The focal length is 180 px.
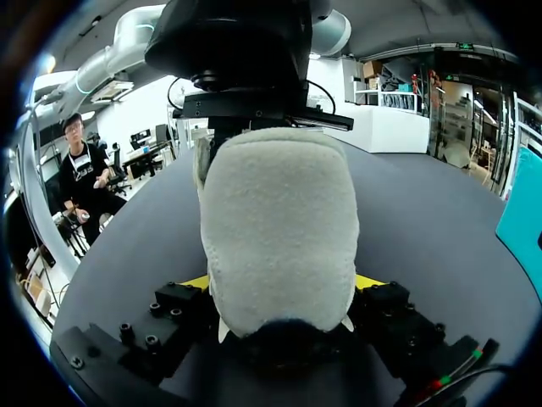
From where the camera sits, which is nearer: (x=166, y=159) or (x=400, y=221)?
(x=400, y=221)

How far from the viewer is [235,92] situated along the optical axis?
95 mm

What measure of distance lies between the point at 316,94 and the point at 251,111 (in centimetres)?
439.3

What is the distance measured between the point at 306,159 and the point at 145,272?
0.207 m

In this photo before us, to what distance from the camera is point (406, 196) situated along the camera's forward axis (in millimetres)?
246

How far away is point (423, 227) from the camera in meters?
0.177

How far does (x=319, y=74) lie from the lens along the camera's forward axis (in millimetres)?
3664

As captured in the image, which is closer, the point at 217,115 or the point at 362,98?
the point at 217,115

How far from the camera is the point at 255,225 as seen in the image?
61 millimetres

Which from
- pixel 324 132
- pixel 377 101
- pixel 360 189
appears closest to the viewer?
pixel 360 189

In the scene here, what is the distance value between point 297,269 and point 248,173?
3.8cm

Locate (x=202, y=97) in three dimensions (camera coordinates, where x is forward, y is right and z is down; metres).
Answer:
(0.098, -0.056, -0.078)

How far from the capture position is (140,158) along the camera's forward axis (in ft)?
4.351

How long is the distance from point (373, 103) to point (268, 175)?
5147 mm

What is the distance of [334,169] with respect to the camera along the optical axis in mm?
62

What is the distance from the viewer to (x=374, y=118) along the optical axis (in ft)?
1.331

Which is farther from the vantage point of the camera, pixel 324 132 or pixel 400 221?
pixel 324 132

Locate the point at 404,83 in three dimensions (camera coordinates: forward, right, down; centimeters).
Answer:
(209.1, 225.6, -232.5)

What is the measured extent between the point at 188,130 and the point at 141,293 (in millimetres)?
2190

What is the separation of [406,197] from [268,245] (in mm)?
279

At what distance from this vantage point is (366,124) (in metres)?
0.442

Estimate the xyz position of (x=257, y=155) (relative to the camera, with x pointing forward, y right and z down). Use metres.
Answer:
(0.060, -0.009, -0.019)

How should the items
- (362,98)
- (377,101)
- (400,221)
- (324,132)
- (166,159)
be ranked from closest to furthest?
(400,221) < (324,132) < (166,159) < (377,101) < (362,98)
